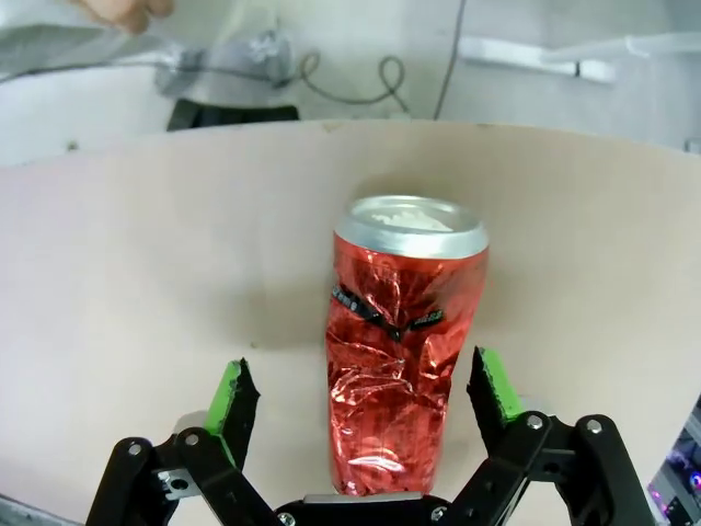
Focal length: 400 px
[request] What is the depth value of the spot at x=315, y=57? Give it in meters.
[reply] approx. 0.894 m
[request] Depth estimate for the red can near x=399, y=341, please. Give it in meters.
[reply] approx. 0.126 m
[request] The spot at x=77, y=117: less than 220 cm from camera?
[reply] yep
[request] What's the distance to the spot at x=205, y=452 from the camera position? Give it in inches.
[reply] approx. 3.5 in
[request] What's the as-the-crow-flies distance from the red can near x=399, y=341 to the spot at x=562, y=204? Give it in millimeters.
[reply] approx. 96 mm
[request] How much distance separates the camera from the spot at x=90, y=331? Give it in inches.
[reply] approx. 6.9 in
